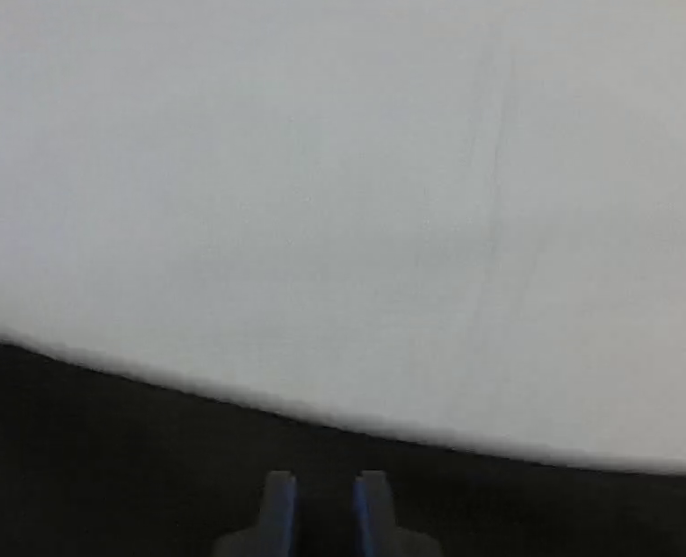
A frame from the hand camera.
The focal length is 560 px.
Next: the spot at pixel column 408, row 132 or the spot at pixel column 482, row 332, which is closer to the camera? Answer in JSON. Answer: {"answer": "spot at pixel column 482, row 332"}
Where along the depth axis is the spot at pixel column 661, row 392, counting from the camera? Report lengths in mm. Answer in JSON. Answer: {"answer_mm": 170}
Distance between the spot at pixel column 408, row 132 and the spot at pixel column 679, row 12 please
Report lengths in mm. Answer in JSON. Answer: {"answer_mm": 224}
